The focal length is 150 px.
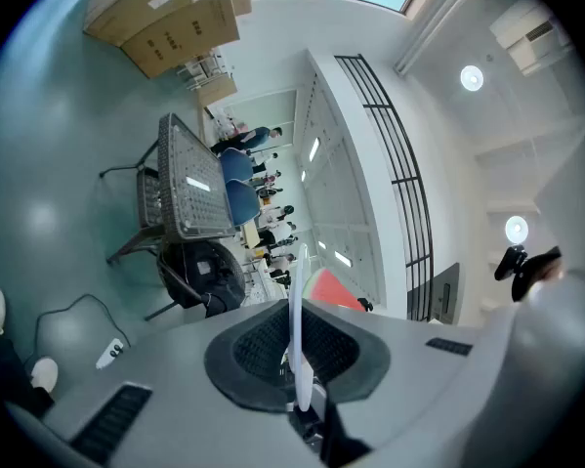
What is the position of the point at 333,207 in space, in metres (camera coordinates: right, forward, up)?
(1.262, 4.402, 0.806)

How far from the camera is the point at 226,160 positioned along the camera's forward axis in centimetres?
144.6

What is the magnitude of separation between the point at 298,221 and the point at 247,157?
5323 millimetres

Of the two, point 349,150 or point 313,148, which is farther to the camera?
point 313,148

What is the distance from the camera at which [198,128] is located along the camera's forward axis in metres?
2.207

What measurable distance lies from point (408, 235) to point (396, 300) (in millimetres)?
1176

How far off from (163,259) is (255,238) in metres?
1.810

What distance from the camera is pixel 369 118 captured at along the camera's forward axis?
6.872 ft

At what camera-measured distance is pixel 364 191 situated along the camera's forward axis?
2.160 m

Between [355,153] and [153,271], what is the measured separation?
2.832m

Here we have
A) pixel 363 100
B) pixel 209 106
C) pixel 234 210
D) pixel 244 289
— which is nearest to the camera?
pixel 244 289

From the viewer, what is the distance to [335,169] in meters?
3.493

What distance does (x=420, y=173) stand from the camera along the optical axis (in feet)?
6.997

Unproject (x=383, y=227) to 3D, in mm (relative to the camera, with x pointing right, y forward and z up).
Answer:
(1405, 2085, 96)

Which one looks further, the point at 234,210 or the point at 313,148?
the point at 313,148

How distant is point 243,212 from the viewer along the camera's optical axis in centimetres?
136.0

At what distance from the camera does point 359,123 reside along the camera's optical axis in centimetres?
193.0

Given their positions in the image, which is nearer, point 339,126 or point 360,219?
point 339,126

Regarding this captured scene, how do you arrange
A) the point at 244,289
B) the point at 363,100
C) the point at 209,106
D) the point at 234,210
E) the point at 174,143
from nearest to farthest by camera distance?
the point at 174,143, the point at 244,289, the point at 234,210, the point at 363,100, the point at 209,106

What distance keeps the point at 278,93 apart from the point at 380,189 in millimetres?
3797

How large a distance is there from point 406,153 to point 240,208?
300.2 cm

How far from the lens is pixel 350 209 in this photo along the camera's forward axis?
131.50 inches

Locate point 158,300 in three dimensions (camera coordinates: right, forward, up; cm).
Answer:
(-99.2, 82.5, -51.0)
